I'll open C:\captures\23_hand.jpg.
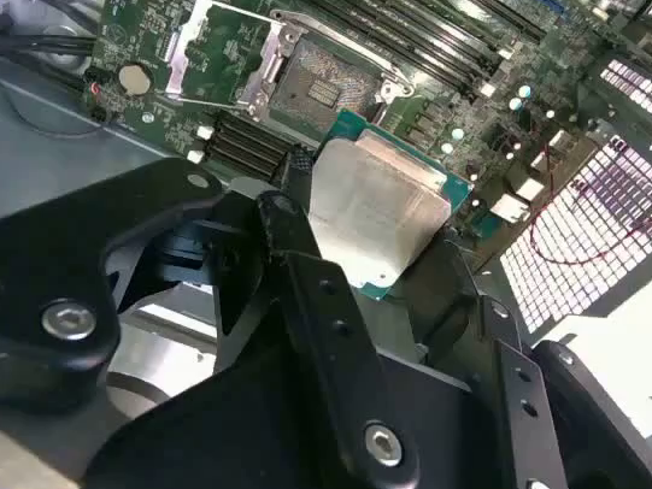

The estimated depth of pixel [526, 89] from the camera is 11.8in.
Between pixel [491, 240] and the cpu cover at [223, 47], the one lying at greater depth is pixel [491, 240].
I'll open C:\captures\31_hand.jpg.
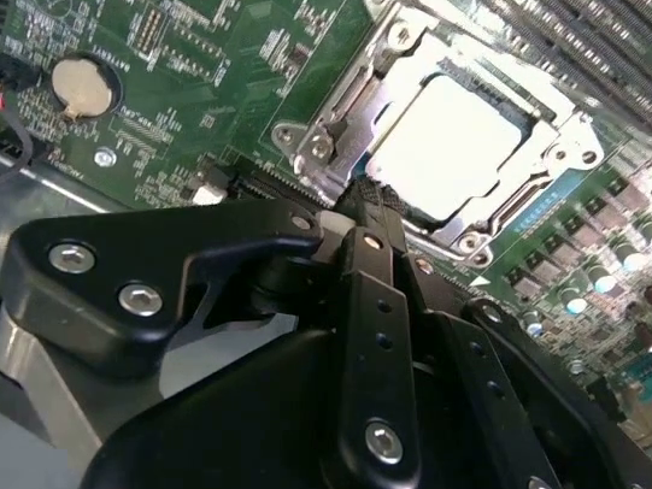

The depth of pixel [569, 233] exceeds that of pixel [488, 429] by 4.3in.
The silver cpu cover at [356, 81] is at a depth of 6.0in.
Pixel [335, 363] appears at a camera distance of 3.0in.
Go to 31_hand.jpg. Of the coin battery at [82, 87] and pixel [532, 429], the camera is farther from the coin battery at [82, 87].
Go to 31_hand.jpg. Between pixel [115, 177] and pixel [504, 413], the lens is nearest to pixel [504, 413].
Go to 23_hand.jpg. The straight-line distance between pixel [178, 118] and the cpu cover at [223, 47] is 2.4in.
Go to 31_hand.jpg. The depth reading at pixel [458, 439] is 3.1in.
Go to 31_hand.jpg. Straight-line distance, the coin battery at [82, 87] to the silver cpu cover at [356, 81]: 3.6in.
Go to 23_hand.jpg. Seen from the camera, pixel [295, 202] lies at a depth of 4.6in.
